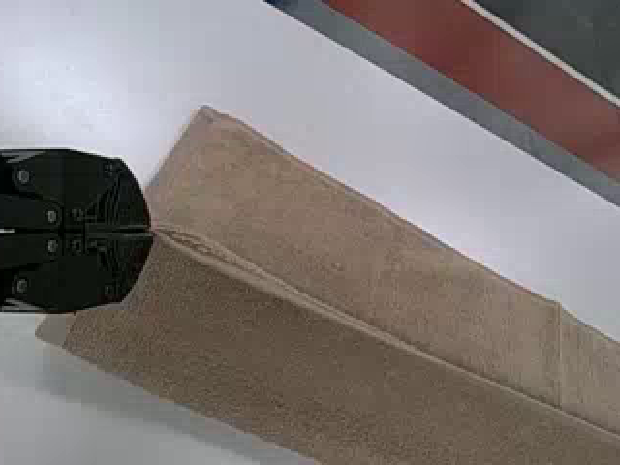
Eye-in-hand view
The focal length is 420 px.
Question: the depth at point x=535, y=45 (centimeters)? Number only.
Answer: 280

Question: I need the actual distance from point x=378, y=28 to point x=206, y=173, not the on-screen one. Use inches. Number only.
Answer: 80

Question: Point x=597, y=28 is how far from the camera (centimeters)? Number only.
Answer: 349

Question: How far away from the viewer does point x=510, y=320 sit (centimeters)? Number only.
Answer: 39

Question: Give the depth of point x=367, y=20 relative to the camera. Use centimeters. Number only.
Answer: 205

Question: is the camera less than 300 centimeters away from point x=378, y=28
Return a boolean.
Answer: True

